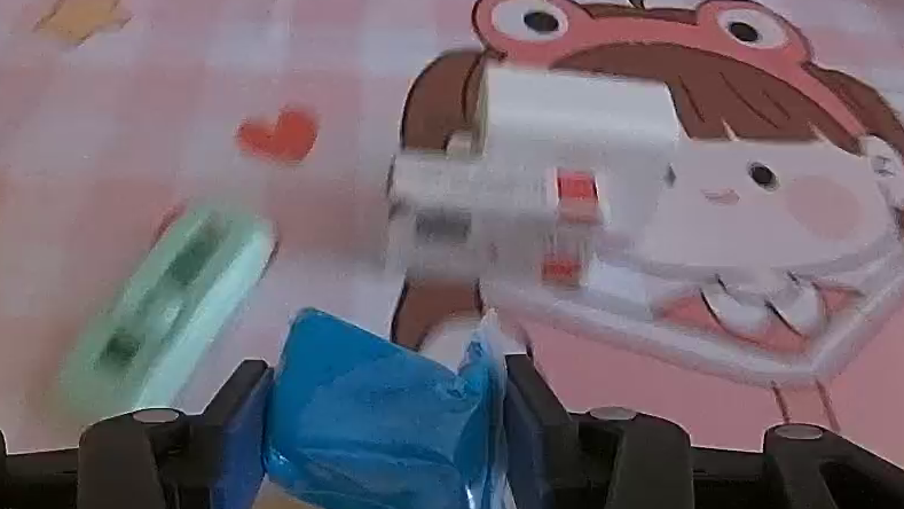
Does the mint-green tape dispenser measure narrower than 5.3 cm? (yes/no)
Answer: yes
If the mint-green tape dispenser were picked up and set down at the blue wrapped packet, which way would it have moved across the image: left or right?
Answer: right
The mint-green tape dispenser is staying where it is; to get the blue wrapped packet there, must it go farther from the camera or closer to it?
Answer: farther
